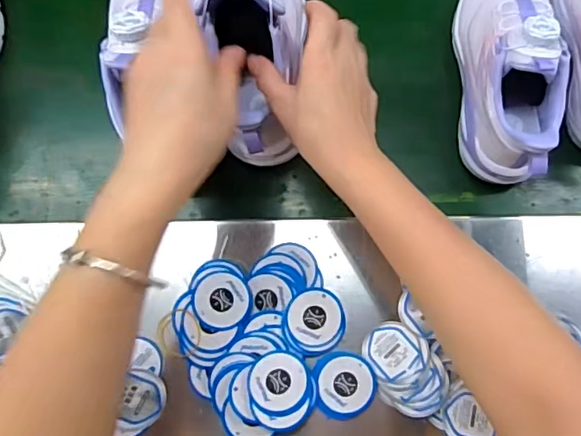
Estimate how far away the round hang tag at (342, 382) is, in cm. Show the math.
Endpoints: (345, 351), (345, 420)
Real size ≈ 5.6 cm
Apparent size = 420 − 351 = 69 px
Focal length ≈ 530 px
Depth = focal length × real size ÷ apparent size = 530 × 5.6 ÷ 69 = 43.0 cm
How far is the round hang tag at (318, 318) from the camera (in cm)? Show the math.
Endpoints: (314, 288), (314, 356)
Real size ≈ 5.7 cm
Apparent size = 356 − 288 = 68 px
Depth = focal length × real size ÷ apparent size = 530 × 5.7 ÷ 68 = 44.4 cm
